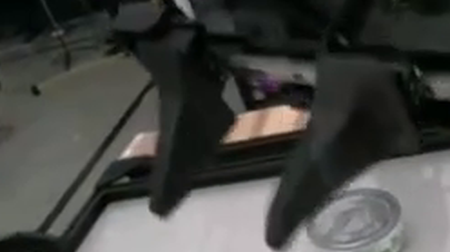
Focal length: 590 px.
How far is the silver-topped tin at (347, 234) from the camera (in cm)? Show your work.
Physical size ≈ 8.0 cm
Edge pixels: (313, 243), (403, 221)
Apparent size = √((403 − 313)² + (243 − 221)²) = 93 px
Depth = focal length × physical size ÷ apparent size = 590 × 8.0 ÷ 93 = 50.8 cm
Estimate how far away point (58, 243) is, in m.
0.68
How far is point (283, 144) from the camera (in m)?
0.73
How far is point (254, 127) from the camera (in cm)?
81.1
